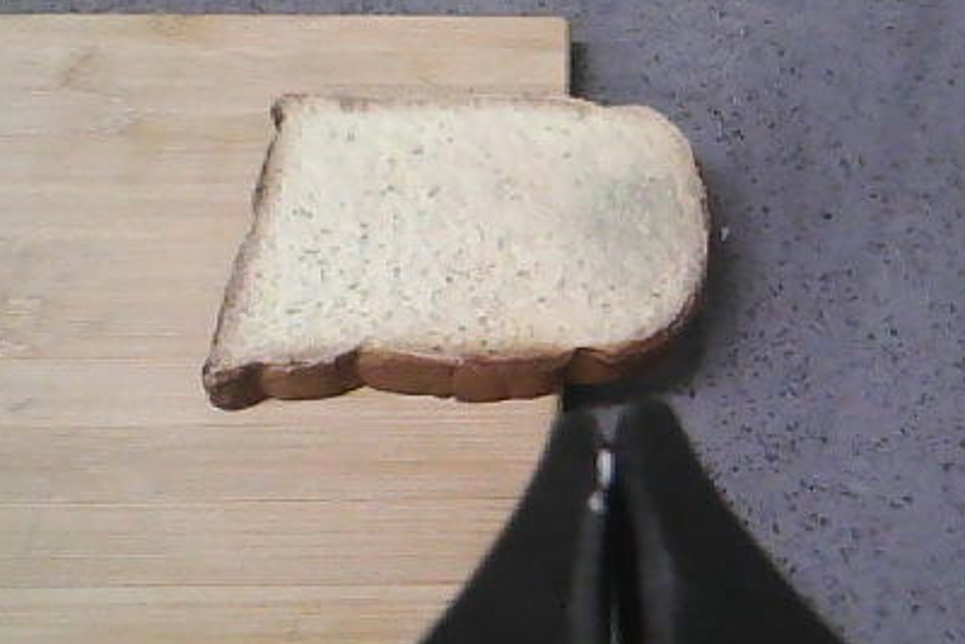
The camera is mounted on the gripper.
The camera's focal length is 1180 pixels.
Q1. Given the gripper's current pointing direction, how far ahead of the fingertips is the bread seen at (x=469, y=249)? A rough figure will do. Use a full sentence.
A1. The forward distance from the fingertips along the gripper's axis to the bread seen at (x=469, y=249) is 22cm.

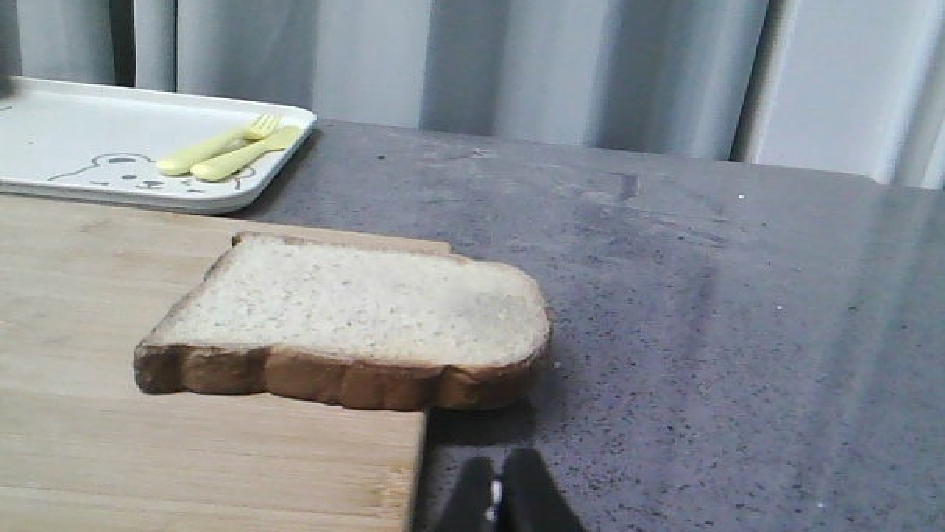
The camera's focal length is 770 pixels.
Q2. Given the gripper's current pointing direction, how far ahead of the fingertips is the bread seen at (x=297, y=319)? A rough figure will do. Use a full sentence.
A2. The forward distance from the fingertips along the gripper's axis to the bread seen at (x=297, y=319) is 16cm.

